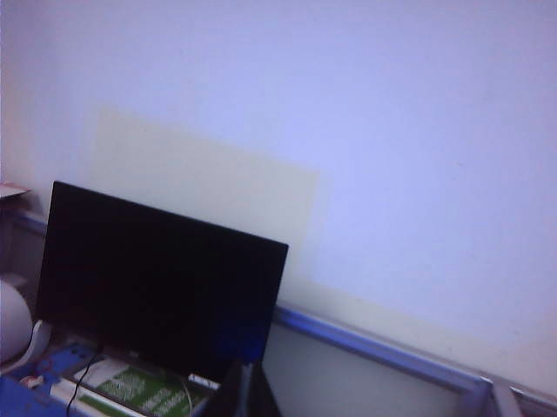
the black monitor seen at (157, 287) observed depth - 81cm.
depth reading for point (303, 153) - 81cm.
relative depth point (85, 135) wrt point (261, 46) - 15cm.
